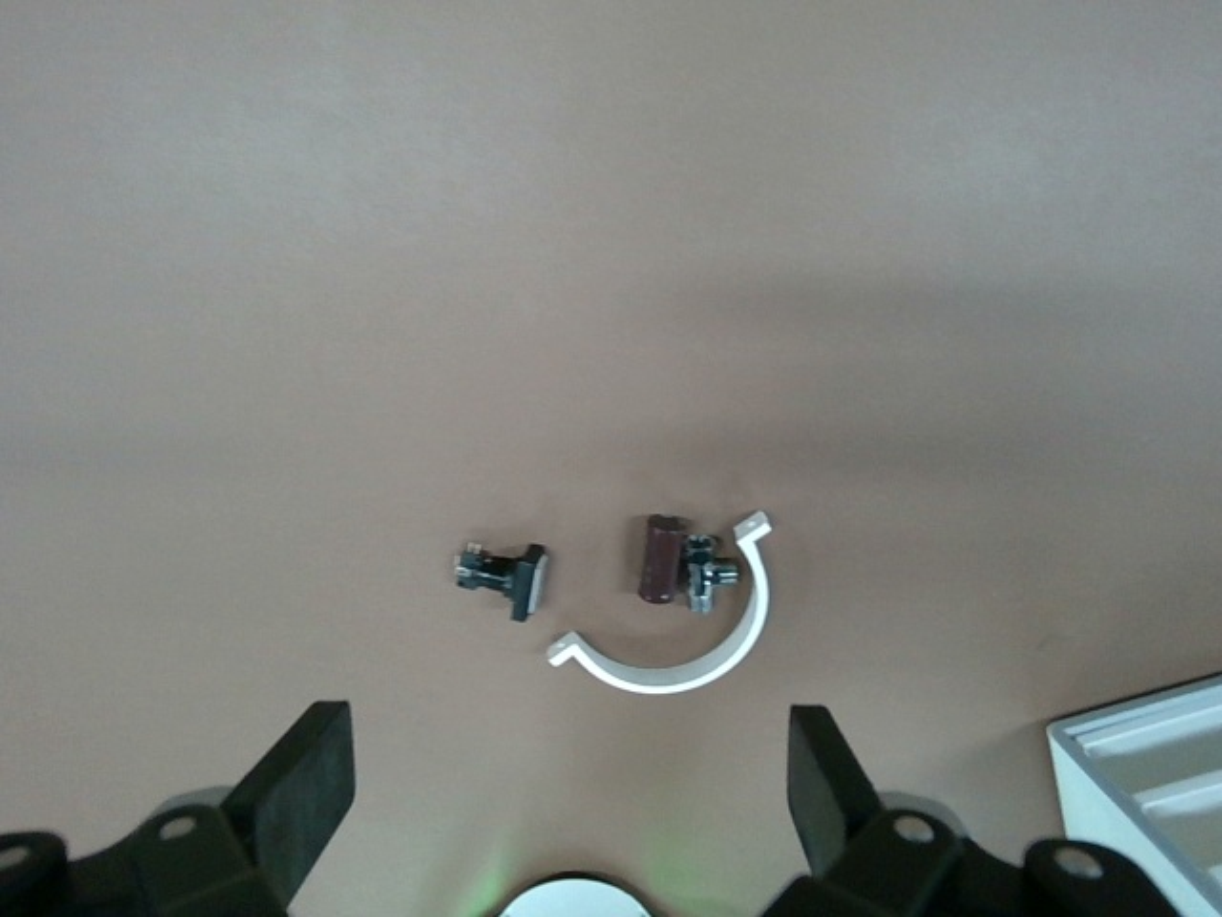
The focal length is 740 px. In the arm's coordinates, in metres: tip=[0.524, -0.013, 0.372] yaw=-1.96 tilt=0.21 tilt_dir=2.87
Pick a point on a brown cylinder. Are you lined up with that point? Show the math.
Brown cylinder: at (663, 530)
Where the gripper would land: (588, 401)
Error right in the image ≈ 0.051 m
Error up in the image ≈ -0.091 m
Image right, in the arm's axes = (cos(yaw), sin(yaw)) = (cos(-1.96), sin(-1.96)) = (-0.379, -0.925)
Image up, in the arm's axes = (-sin(yaw), cos(yaw)) = (0.925, -0.379)
Move = error right × image right + error up × image up = 0.051 × (-0.379, -0.925) + (-0.091) × (0.925, -0.379) = (-0.104, -0.013) m
Target = tip + move = (0.524, -0.013) + (-0.104, -0.013) = (0.420, -0.026) m
Distance to move = √((-0.104)² + (-0.013)²) = 0.105 m
Lined up (within 0.02 m)? 0.105 ≥ 0.02, so no
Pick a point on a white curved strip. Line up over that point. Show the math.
White curved strip: at (676, 679)
Where the gripper would land: (588, 401)
Error right in the image ≈ 0.063 m
Error up in the image ≈ -0.224 m
Image right, in the arm's axes = (cos(yaw), sin(yaw)) = (cos(-1.96), sin(-1.96)) = (-0.379, -0.925)
Image up, in the arm's axes = (-sin(yaw), cos(yaw)) = (0.925, -0.379)
Move = error right × image right + error up × image up = 0.063 × (-0.379, -0.925) + (-0.224) × (0.925, -0.379) = (-0.231, 0.027) m
Target = tip + move = (0.524, -0.013) + (-0.231, 0.027) = (0.293, 0.014) m
Distance to move = √((-0.231)² + 0.027²) = 0.233 m
Lined up before the move (within 0.02 m)? 0.233 ≥ 0.02, so no
